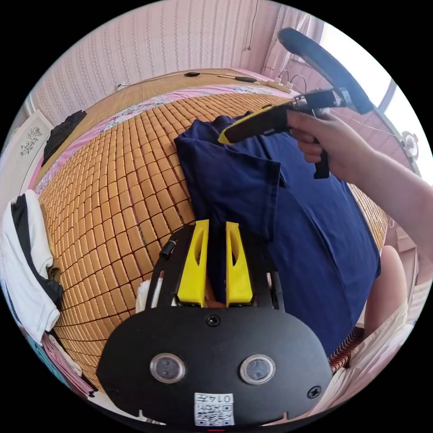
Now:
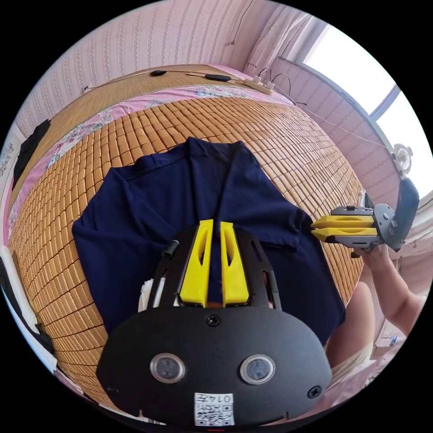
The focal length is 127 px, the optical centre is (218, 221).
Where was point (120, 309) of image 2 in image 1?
[206, 206]
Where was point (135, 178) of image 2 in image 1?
[216, 127]
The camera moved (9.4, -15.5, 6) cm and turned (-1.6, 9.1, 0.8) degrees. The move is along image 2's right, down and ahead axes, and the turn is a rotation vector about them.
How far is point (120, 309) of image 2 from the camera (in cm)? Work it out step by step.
In image 1: (206, 206)
Lens distortion: too large to triangulate
Depth ≈ 12.3 cm
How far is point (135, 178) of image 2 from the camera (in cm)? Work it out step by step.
In image 1: (216, 127)
Lens distortion: too large to triangulate
Depth ≈ 17.9 cm
